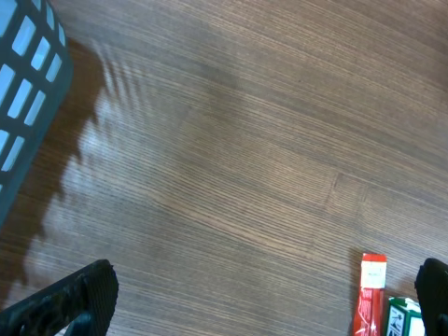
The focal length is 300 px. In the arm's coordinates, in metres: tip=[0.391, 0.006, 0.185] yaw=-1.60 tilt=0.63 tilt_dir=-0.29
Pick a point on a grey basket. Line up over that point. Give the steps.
Grey basket: pixel (20, 61)
Going straight down, the gripper lands at: (229, 234)
Offset right in the image ≈ -0.140 m
Offset up in the image ≈ 0.114 m
Image right, in the arm's axes = (cos(yaw), sin(yaw)) = (cos(-1.60), sin(-1.60)) = (-0.029, -1.000)
Image up, in the arm's axes = (-sin(yaw), cos(yaw)) = (1.000, -0.029)
Move = offset right × image right + offset up × image up = -0.140 × (-0.029, -1.000) + 0.114 × (1.000, -0.029) = (0.118, 0.137) m
Target = tip + move = (0.391, 0.006) + (0.118, 0.137) = (0.509, 0.143) m
Distance to move = √(0.118² + 0.137²) = 0.181 m
Lined up before moving (within 0.02 m)? 0.181 ≥ 0.02, so no
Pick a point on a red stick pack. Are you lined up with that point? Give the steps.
Red stick pack: pixel (371, 301)
Going straight down, the gripper lands at: (229, 234)
Offset right in the image ≈ 0.141 m
Offset up in the image ≈ -0.066 m
Image right, in the arm's axes = (cos(yaw), sin(yaw)) = (cos(-1.60), sin(-1.60)) = (-0.029, -1.000)
Image up, in the arm's axes = (-sin(yaw), cos(yaw)) = (1.000, -0.029)
Move = offset right × image right + offset up × image up = 0.141 × (-0.029, -1.000) + (-0.066) × (1.000, -0.029) = (-0.070, -0.139) m
Target = tip + move = (0.391, 0.006) + (-0.070, -0.139) = (0.321, -0.133) m
Distance to move = √((-0.070)² + (-0.139)²) = 0.156 m
Lined up (within 0.02 m)? 0.156 ≥ 0.02, so no
